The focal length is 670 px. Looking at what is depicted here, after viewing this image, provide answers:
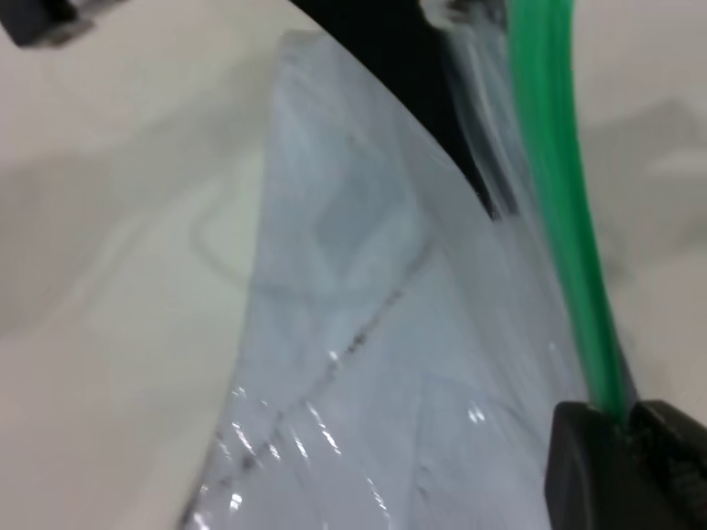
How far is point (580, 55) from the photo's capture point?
11.73 inches

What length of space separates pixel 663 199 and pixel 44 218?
0.323 meters

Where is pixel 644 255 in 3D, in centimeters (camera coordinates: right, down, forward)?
(11.4, -0.6, 26.0)

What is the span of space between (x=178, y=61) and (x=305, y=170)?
0.118m

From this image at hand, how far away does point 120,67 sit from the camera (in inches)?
16.08

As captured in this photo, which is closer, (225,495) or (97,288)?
(225,495)

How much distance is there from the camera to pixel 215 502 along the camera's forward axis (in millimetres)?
293

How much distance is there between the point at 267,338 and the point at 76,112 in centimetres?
20.5

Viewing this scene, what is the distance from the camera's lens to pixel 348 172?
0.329 m

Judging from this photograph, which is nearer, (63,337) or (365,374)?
(365,374)

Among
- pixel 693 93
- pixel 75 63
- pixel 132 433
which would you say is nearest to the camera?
pixel 693 93

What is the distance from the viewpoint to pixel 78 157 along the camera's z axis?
397mm

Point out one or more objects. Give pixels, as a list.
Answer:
- green zipper [563,200]

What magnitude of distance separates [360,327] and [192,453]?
95 millimetres

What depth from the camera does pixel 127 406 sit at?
32.6 centimetres

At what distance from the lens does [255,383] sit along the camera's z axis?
30.6 cm

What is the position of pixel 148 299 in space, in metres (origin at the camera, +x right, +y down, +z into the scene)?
(-0.101, 0.015, 0.343)

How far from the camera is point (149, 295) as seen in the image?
343 millimetres
